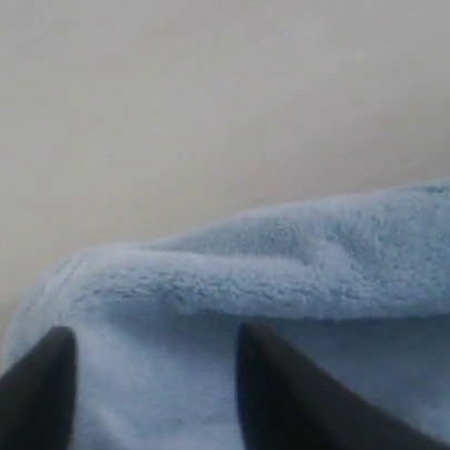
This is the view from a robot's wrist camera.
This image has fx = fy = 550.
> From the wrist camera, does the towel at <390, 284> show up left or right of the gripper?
Right.
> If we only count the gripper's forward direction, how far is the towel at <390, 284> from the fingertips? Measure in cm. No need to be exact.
5 centimetres.
